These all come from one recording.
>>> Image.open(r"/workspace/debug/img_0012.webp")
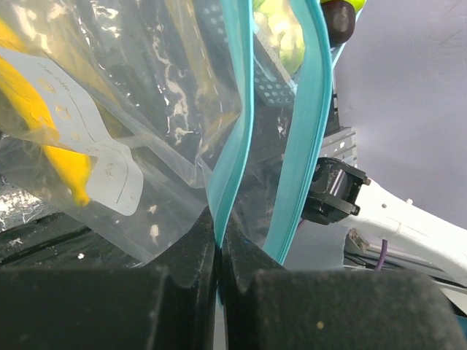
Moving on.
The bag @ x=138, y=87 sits 31.8 cm from the camera.
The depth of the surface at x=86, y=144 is 30.3 cm.
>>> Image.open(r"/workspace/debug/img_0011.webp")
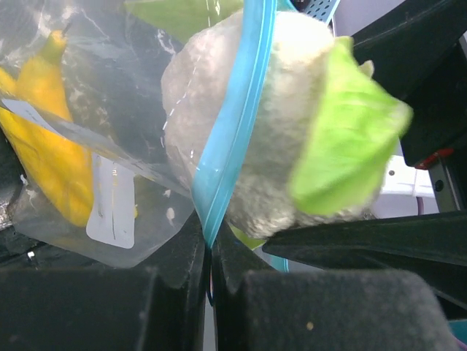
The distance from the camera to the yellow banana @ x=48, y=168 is 30.4 cm.
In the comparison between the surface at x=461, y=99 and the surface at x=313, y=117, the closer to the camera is the surface at x=313, y=117.
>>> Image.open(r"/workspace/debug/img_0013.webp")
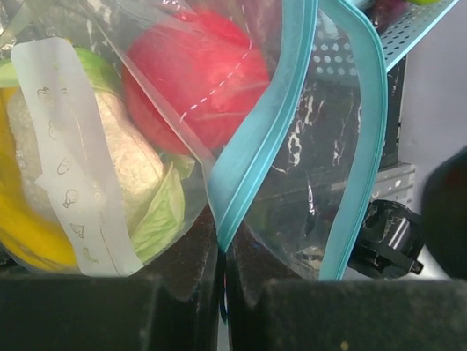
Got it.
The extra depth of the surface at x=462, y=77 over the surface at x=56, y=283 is 59.4 cm.
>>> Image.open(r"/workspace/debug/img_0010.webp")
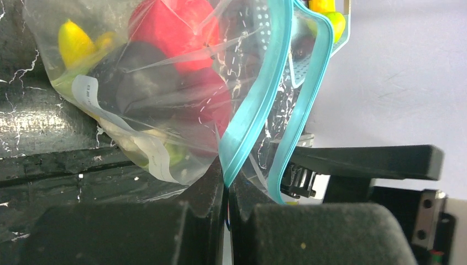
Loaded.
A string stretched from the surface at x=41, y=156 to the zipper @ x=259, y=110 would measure 28.2 cm.
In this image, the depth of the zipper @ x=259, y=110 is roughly 11.2 cm.
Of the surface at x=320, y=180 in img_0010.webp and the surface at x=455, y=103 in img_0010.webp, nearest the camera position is the surface at x=320, y=180 in img_0010.webp.
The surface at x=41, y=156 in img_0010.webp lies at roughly 26.6 cm from the camera.
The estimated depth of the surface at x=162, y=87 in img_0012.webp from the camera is 32.2 cm.
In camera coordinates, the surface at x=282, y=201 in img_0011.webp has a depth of 12.4 cm.
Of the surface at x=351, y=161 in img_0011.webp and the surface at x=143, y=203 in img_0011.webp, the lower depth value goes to the surface at x=351, y=161 in img_0011.webp.
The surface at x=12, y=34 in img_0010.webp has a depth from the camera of 22.4 cm.
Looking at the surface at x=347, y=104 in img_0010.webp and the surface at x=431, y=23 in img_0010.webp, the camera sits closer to the surface at x=431, y=23 in img_0010.webp.
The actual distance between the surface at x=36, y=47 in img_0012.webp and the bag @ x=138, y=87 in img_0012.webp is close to 9.6 cm.
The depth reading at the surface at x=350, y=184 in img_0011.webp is 11.2 cm.
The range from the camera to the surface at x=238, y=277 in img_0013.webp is 8.1 cm.
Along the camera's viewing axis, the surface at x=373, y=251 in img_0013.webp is 42.5 cm out.
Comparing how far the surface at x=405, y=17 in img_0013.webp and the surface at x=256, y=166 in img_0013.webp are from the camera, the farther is the surface at x=405, y=17 in img_0013.webp.
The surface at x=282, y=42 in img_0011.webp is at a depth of 11.6 cm.
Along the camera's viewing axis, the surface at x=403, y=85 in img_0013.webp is 70.1 cm out.
